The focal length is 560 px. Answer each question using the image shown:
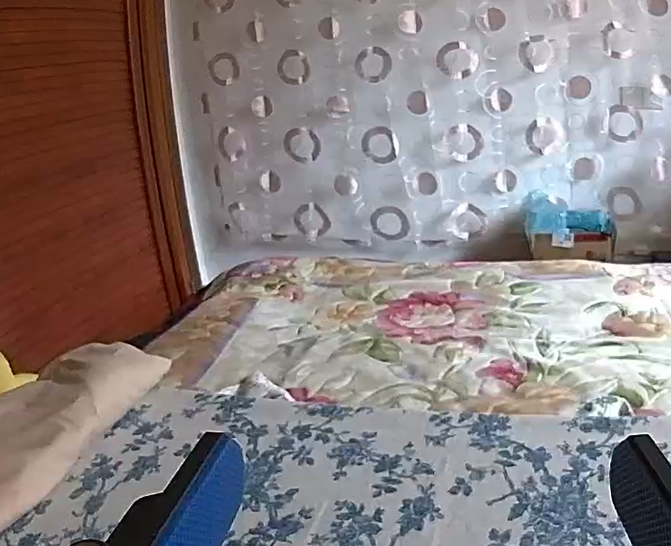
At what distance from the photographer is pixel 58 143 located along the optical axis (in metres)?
1.05

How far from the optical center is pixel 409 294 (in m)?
1.42

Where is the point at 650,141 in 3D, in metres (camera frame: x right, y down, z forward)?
(1.131, -0.497, 1.813)

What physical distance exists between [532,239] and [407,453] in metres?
1.62

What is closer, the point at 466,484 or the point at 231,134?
the point at 466,484

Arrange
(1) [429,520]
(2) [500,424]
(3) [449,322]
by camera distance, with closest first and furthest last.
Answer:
(1) [429,520] → (2) [500,424] → (3) [449,322]

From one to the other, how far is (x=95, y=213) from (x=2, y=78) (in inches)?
15.11

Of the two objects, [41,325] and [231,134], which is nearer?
[41,325]

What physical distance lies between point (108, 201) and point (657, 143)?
1.81m

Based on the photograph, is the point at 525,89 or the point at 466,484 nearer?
the point at 466,484

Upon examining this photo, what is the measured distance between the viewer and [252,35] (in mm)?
2091

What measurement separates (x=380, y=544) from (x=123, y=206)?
1108 mm

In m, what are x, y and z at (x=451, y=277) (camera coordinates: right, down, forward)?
(0.309, 0.012, 1.499)

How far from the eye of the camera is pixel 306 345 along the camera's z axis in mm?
1205

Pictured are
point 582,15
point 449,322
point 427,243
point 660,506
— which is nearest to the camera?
point 660,506

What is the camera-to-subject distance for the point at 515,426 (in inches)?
17.26

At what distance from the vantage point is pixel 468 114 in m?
1.99

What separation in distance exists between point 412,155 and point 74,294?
1.38m

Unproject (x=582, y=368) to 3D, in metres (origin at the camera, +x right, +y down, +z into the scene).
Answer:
(0.452, 0.177, 0.972)

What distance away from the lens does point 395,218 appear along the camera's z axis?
2.20 m

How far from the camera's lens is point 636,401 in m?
0.84

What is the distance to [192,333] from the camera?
1.23m

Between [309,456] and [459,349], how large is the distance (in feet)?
2.38
